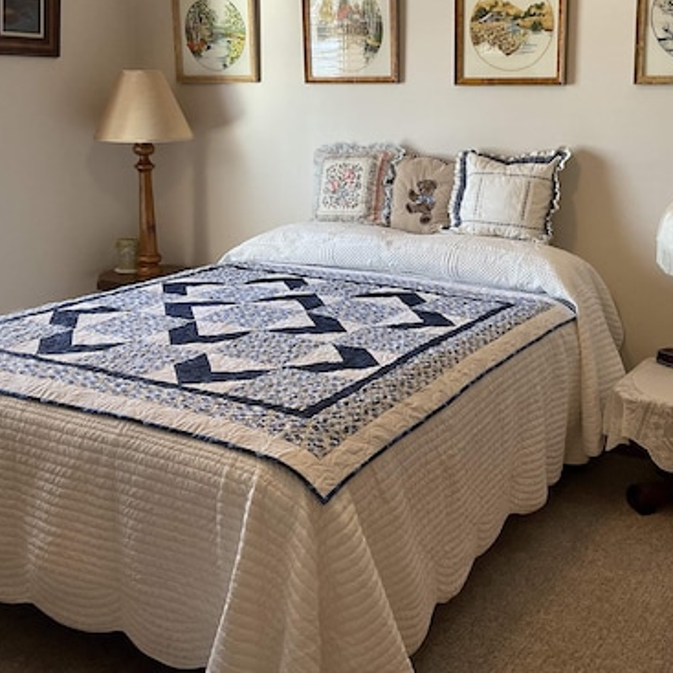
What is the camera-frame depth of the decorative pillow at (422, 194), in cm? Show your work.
Edge pixels: (421, 155), (421, 234)
Physical size across the line of sight: about 29.5 cm
Apparent size = 234 - 155 = 79 px
Focal length: about 900 px
Distance = focal length * physical size / apparent size = 900 * 29.5 / 79 = 336.1 cm
